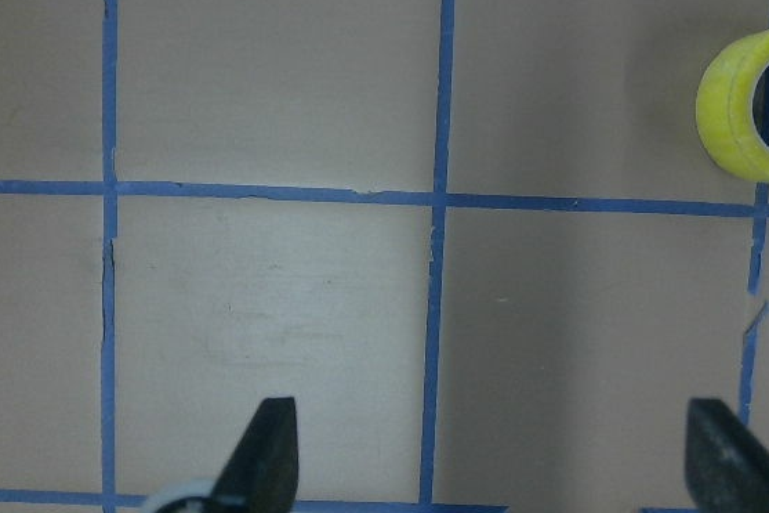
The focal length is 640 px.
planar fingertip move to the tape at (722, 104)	0.178 m to the right, 0.080 m up
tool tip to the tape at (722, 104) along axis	0.285 m
